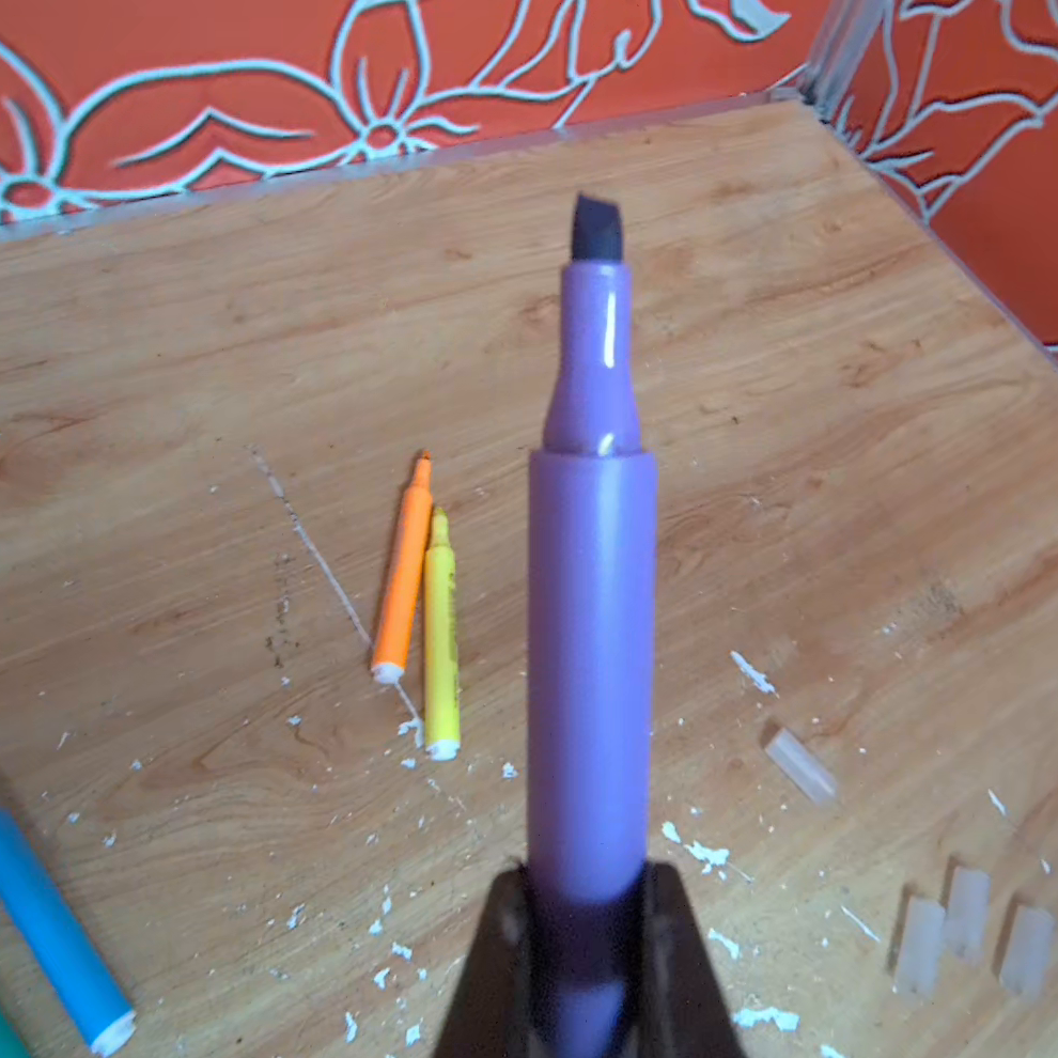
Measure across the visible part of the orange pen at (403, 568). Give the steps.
True size ≈ 12.2 cm
Edge pixels: (384, 684), (424, 451)
Apparent size = √((424 - 384)² + (684 - 451)²) = 236 px
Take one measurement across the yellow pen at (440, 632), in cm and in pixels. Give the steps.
True size ≈ 12.2 cm
Edge pixels: (440, 508), (442, 761)
Apparent size = √((442 - 440)² + (761 - 508)²) = 253 px
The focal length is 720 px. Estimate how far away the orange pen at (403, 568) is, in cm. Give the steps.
Depth = focal length × true size / apparent size = 720 × 12.2 / 236 = 37.2 cm
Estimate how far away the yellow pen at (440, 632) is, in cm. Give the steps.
Depth = focal length × true size / apparent size = 720 × 12.2 / 253 = 34.7 cm
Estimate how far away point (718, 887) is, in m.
0.33
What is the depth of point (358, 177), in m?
0.52
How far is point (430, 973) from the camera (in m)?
0.29
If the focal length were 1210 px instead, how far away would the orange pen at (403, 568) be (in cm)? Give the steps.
Depth = focal length × true size / apparent size = 1210 × 12.2 / 236 = 62.6 cm
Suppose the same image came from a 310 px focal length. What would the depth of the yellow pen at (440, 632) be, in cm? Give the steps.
Depth = focal length × true size / apparent size = 310 × 12.2 / 253 = 14.9 cm
